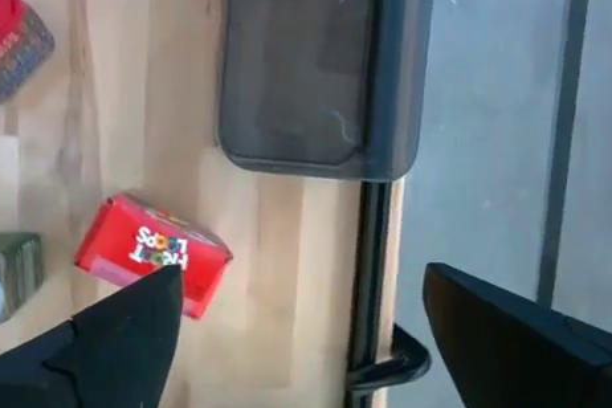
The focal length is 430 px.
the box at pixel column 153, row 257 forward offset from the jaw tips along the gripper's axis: 10.3cm.
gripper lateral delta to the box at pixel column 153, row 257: 7.2cm left.
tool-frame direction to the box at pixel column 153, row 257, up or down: Down.
